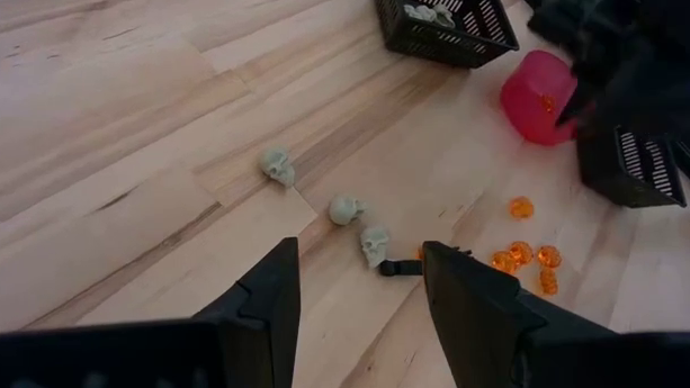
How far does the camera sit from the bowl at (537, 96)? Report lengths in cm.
About 40.3 centimeters
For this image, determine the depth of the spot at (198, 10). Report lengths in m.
About 0.308 meters
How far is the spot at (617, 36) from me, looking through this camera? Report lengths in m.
About 0.259 meters
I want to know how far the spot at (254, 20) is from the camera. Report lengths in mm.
About 329 millimeters
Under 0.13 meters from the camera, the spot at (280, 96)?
No
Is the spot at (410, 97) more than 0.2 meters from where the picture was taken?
Yes
